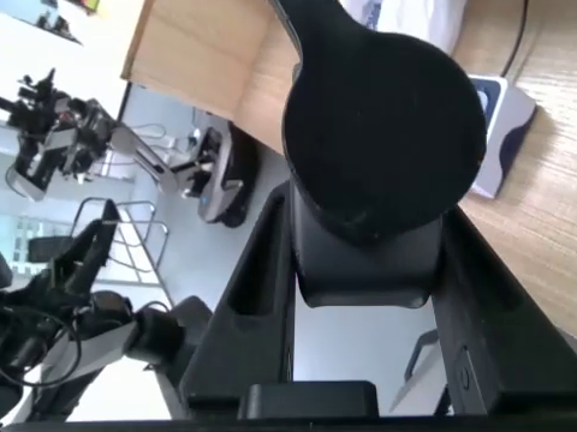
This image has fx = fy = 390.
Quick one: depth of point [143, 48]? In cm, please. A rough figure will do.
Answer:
~83 cm
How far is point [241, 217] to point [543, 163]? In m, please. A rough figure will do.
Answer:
~1.95 m
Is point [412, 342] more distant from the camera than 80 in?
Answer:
No
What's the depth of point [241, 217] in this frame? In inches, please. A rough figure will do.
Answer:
~89 in
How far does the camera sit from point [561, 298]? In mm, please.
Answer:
~335 mm
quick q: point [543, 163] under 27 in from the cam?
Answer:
Yes
